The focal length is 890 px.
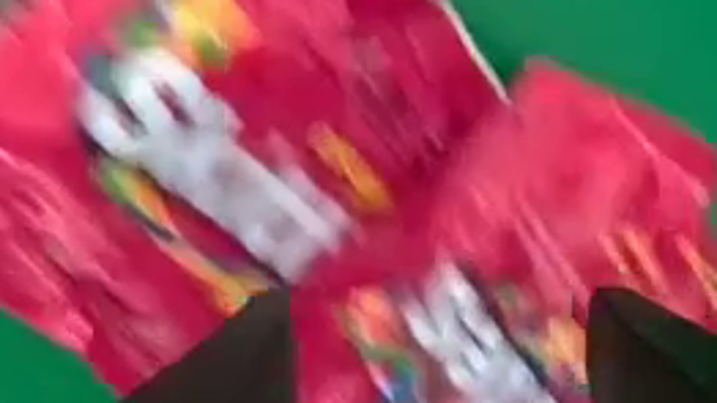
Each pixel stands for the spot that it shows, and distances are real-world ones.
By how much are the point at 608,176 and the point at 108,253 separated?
70 millimetres

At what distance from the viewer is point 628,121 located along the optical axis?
12.6 centimetres

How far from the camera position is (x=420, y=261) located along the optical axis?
0.125m

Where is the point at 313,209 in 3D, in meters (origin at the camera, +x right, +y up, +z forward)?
(-0.006, -0.001, 0.122)

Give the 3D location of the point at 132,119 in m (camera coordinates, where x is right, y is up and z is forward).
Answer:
(-0.029, 0.010, 0.112)

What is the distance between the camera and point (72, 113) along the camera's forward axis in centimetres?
11.1

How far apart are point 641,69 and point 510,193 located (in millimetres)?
36

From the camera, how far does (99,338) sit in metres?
0.124

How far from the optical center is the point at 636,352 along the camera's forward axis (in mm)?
90

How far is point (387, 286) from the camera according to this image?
0.126m

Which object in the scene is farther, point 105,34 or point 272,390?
point 105,34

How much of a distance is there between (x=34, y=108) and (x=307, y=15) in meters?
0.036

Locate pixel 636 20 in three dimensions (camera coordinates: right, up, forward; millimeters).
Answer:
(44, 29, 140)

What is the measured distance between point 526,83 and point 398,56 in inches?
0.73

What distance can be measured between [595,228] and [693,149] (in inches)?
0.75

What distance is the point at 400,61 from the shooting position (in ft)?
0.393

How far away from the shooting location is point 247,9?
11.2 cm

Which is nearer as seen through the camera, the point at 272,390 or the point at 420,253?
the point at 272,390

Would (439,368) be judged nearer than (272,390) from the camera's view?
No

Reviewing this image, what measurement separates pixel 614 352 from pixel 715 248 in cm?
4.8

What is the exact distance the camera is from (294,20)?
114 millimetres

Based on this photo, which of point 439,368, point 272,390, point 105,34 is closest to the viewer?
point 272,390

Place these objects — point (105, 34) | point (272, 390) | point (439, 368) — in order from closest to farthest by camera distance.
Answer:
point (272, 390) < point (105, 34) < point (439, 368)
